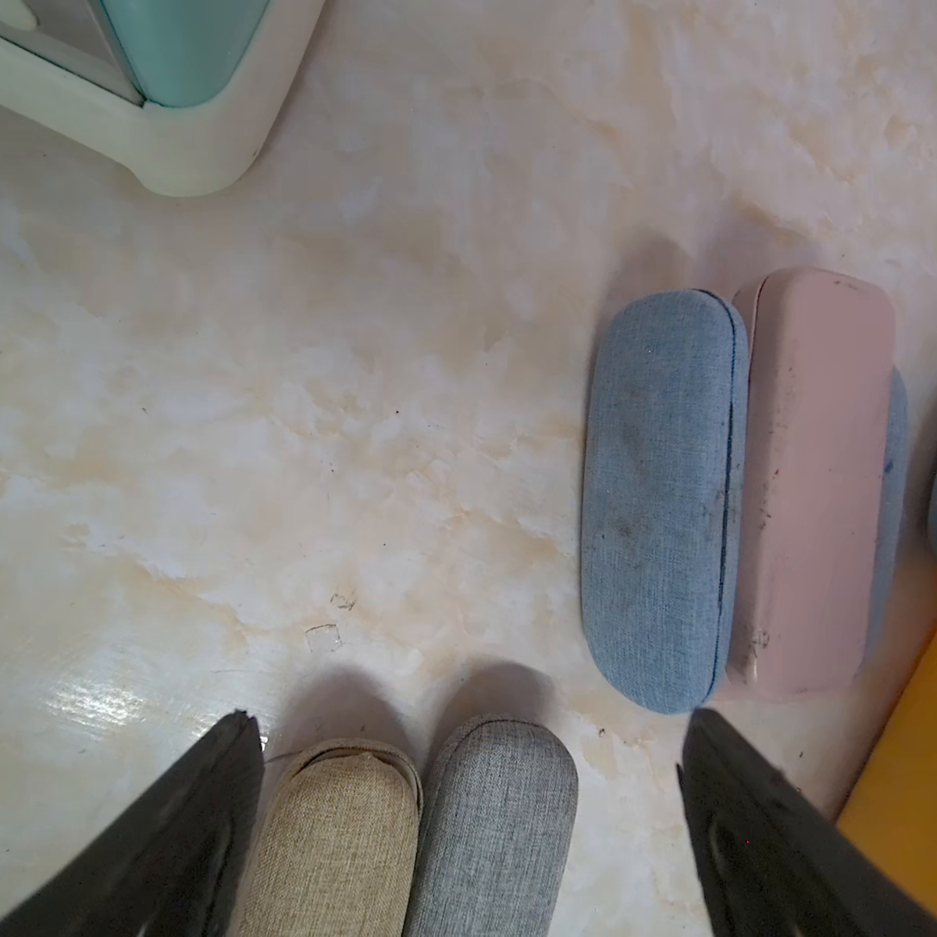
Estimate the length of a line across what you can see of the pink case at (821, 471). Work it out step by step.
Physical size ≈ 15.6 cm
Edges: (814, 692), (828, 271)
Size in pixels = √((828 - 814)² + (692 - 271)²) = 421 px
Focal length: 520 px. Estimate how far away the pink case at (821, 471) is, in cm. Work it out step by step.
Depth = focal length × physical size / size in pixels = 520 × 15.6 / 421 = 19.3 cm
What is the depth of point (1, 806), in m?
0.17
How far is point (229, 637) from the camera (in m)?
0.19
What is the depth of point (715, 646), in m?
0.19
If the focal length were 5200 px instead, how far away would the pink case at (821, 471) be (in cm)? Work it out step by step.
Depth = focal length × physical size / size in pixels = 5200 × 15.6 / 421 = 192.7 cm
